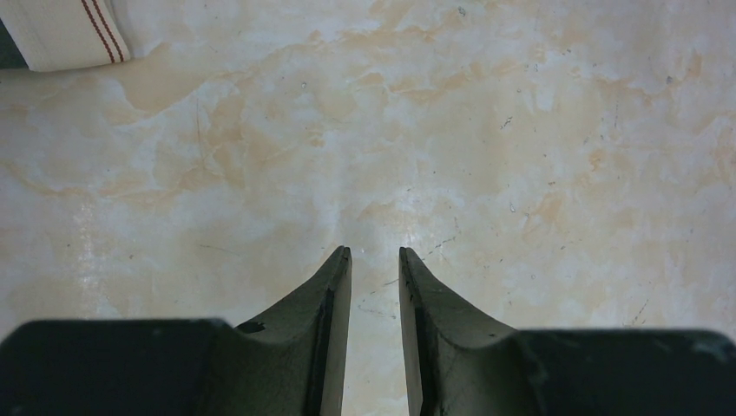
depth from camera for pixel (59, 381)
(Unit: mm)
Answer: 31
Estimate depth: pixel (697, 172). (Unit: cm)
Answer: 27.3
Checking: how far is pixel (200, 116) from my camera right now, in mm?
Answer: 177
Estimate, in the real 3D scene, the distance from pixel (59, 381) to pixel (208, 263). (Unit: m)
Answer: 0.159
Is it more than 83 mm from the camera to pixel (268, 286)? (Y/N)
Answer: Y
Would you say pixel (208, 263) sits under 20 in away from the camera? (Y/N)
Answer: Y
